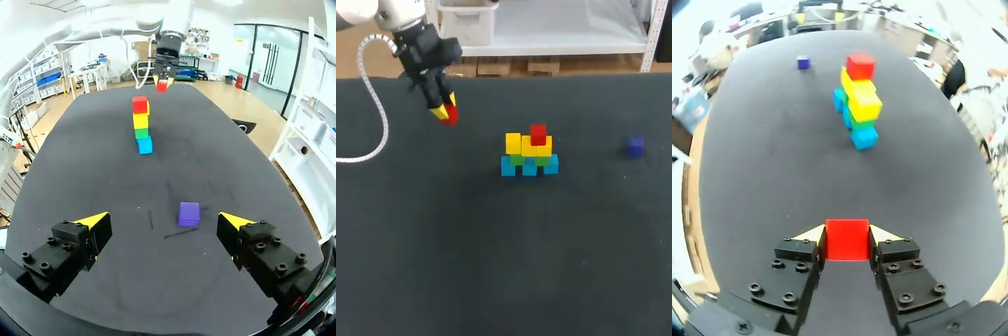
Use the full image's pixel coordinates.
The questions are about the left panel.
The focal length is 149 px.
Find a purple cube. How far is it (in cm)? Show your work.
Location: (190, 213)
Opposite edges: (177, 213), (200, 215)
Span in pixels = √((200 − 177)² + (215 − 213)²) = 23 px
Real span ≈ 3.3 cm
Depth = focal length × real span ÷ span in pixels = 149 × 3.3 ÷ 23 = 21.4 cm
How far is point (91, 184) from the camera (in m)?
0.272
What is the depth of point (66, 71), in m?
2.987
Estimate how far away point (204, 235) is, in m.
0.212
